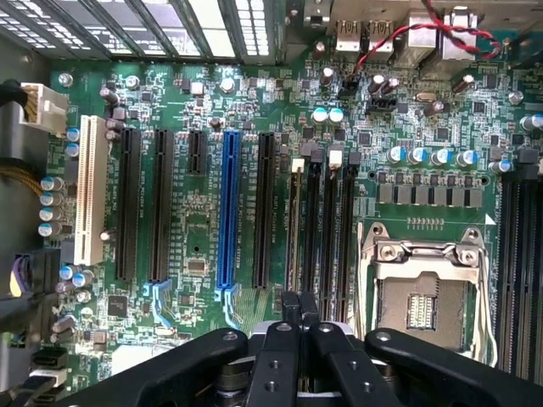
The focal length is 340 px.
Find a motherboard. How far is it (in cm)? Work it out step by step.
Location: (249, 184)
Edges: (44, 227), (501, 207)
Span in pixels = √((501 − 44)² + (227 − 207)²) = 457 px
Actual span ≈ 26.9 cm
Depth = focal length × actual span ÷ span in pixels = 340 × 26.9 ÷ 457 = 20.0 cm
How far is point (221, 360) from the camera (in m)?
0.10
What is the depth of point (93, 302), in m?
0.20
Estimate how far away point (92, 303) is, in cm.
20.3
